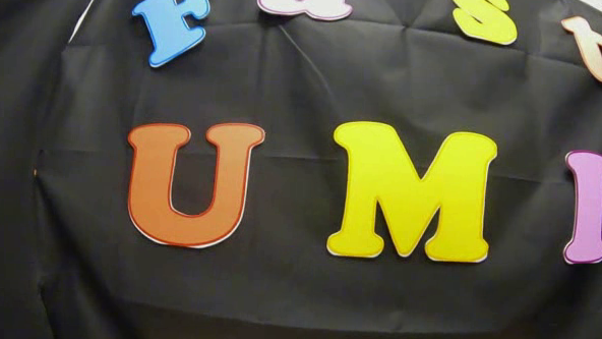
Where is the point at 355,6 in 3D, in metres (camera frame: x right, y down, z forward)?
(0.134, -0.453, 0.680)

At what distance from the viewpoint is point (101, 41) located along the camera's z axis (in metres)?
0.66

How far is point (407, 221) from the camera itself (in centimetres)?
56.5

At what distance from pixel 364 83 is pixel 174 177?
437mm

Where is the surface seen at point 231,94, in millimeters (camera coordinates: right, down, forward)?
(-141, -183, 650)

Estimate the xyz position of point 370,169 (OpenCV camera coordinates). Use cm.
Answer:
(12.8, -0.3, 58.4)

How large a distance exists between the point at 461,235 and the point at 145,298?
65.5 cm

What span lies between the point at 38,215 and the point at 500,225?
1.01m

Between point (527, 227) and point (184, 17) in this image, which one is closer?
point (527, 227)

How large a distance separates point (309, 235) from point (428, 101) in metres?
0.39

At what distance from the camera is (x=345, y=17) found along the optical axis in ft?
2.22

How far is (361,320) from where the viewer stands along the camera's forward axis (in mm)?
544

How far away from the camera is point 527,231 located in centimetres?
55.0

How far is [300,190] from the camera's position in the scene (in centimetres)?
59.0

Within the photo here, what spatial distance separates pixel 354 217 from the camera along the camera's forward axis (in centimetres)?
57.1

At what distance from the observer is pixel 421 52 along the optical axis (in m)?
0.64

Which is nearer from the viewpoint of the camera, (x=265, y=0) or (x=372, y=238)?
(x=372, y=238)

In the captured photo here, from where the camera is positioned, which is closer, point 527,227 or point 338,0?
point 527,227

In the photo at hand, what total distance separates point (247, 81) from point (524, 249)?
2.321 feet

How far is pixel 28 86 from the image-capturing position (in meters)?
0.54

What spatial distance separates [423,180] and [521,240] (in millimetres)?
274
